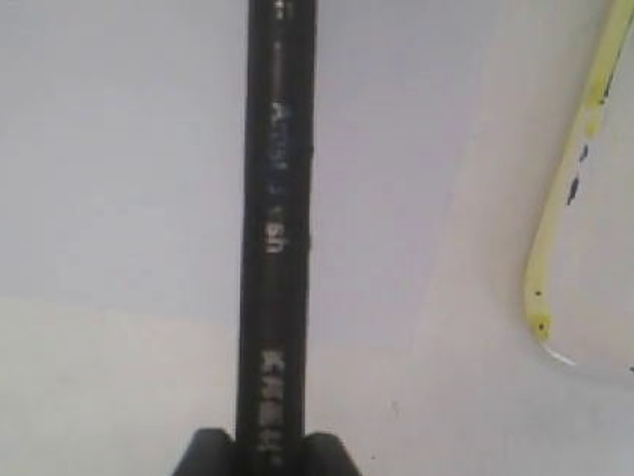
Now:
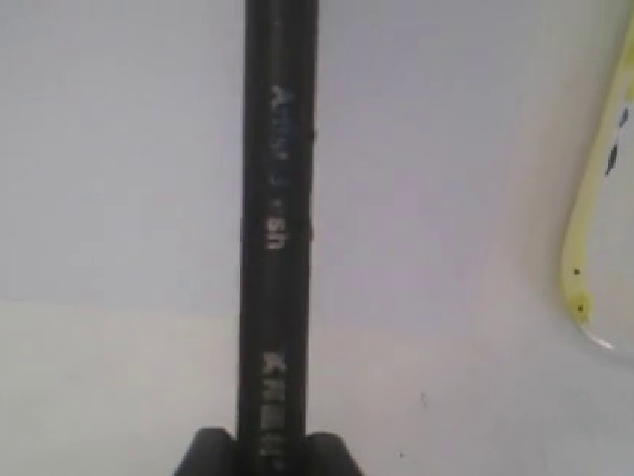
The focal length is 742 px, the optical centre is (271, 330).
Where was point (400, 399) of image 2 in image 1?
[374, 407]
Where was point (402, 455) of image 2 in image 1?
[374, 459]
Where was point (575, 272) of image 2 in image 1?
[537, 294]
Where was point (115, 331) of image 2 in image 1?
[109, 338]
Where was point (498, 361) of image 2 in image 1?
[466, 374]
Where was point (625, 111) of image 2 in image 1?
[585, 147]
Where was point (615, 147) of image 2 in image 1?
[576, 179]
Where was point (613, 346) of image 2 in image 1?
[572, 363]
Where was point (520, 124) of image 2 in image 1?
[488, 156]
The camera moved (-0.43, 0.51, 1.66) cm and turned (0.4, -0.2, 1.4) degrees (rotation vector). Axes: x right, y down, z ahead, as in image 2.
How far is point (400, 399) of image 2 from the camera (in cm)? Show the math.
Same point in image 1: (374, 407)
Lens distortion: small
Without the rotation = (374, 407) rotated by (-0.4, 0.2, -1.4) degrees = (379, 410)
Shift in x = 379 - 400 = -21 px
Pixels from centre = 379 - 271 = 108 px
Depth = (focal length * move right - pixels from centre * move ahead) / shift = (742 * (-0.43) - 108 * 1.66) / (-21) = (-319.06 - 179.28) / (-21) = -498.34 / (-21) = 23.7 cm
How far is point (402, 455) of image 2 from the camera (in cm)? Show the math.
Same point in image 1: (374, 459)
Lens distortion: small
Without the rotation = (374, 459) rotated by (-0.4, 0.2, -1.4) degrees = (380, 462)
Shift in x = 380 - 402 = -22 px
Pixels from centre = 380 - 271 = 109 px
Depth = (focal length * move right - pixels from centre * move ahead) / shift = (742 * (-0.43) - 109 * 1.66) / (-22) = (-319.06 - 180.94) / (-22) = -500 / (-22) = 22.7 cm
